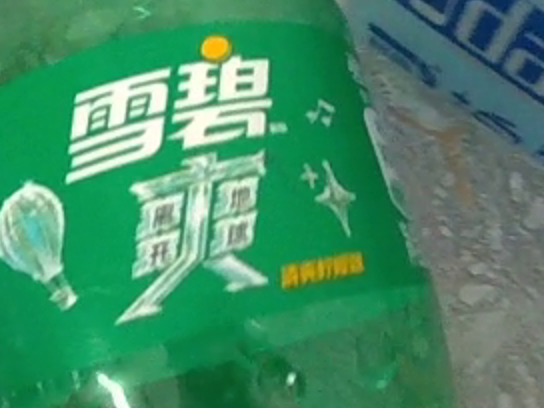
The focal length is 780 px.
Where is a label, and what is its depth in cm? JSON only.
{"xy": [161, 191], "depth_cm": 7.6}
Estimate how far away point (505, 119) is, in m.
0.11
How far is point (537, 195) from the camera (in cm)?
13.1
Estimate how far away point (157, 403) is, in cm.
7.5
